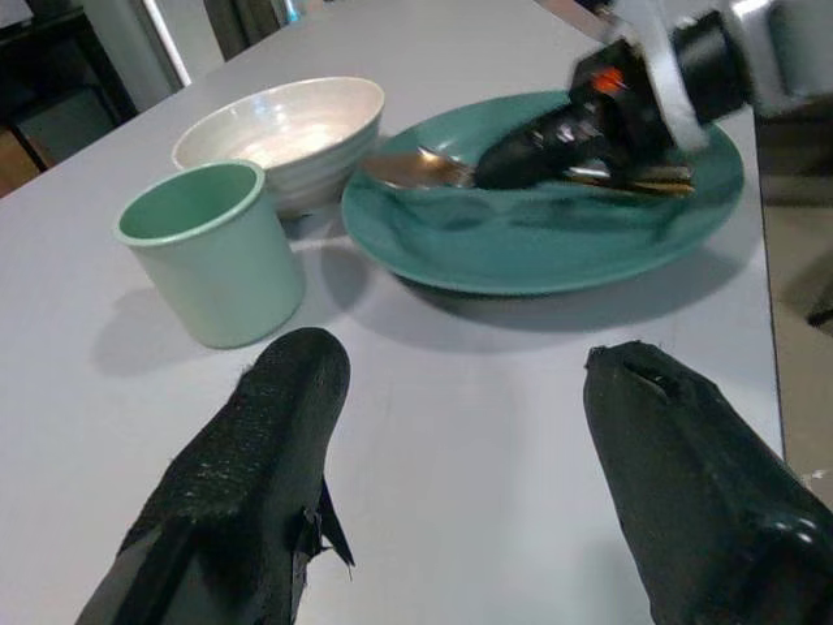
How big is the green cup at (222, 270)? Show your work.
Physical size ≈ 10.8 cm
Opposite edges: (175, 174), (257, 339)
Apparent size = √((257 − 175)² + (339 − 174)²) = 184 px
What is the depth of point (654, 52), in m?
0.228
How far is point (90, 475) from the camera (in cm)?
26.1
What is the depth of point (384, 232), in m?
0.327
